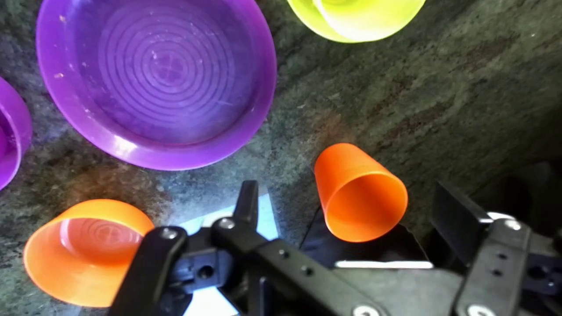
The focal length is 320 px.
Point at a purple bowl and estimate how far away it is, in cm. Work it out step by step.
Location: (159, 67)
Opposite edges: (46, 85), (275, 85)
Apparent span = 275 - 46 = 229 px
Physical span ≈ 18.4 cm
Distance = focal length · physical span / apparent span = 320 · 18.4 / 229 = 25.7 cm
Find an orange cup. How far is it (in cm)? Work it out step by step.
Location: (363, 193)
Opposite edges: (315, 166), (393, 227)
Apparent span = √((393 - 315)² + (227 - 166)²) = 99 px
Physical span ≈ 9.7 cm
Distance = focal length · physical span / apparent span = 320 · 9.7 / 99 = 31.4 cm
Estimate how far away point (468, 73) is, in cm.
33.5
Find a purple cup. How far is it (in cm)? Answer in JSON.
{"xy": [14, 112], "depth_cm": 24.9}
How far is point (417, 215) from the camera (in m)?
0.417
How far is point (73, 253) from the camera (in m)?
0.352
